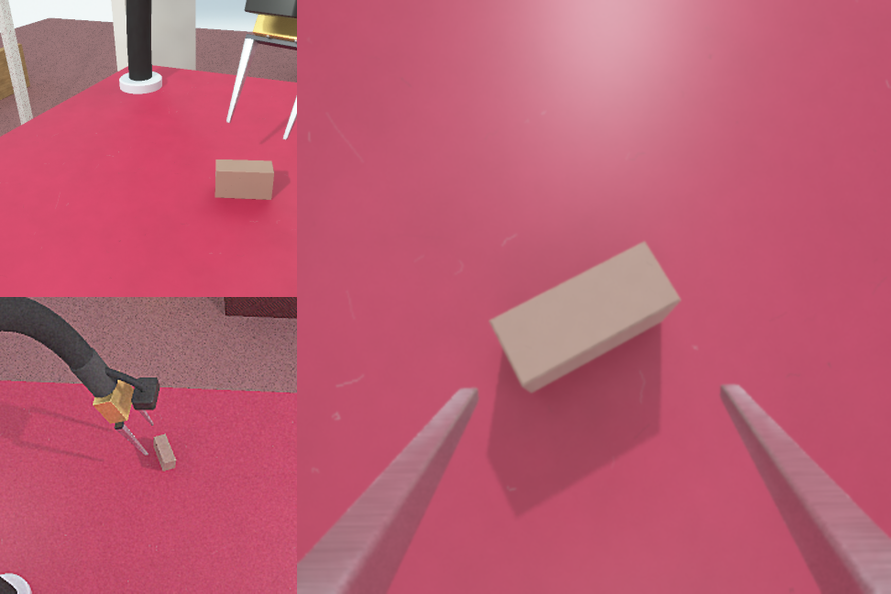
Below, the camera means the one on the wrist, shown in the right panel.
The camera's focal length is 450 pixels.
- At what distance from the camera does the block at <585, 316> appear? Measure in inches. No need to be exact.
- 7 inches
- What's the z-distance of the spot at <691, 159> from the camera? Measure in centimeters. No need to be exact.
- 24 centimeters
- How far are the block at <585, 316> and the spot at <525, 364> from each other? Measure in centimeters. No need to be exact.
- 3 centimeters
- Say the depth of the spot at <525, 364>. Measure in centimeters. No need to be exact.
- 16 centimeters
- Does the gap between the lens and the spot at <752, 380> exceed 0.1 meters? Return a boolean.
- true
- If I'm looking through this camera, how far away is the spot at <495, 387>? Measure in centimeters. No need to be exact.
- 20 centimeters
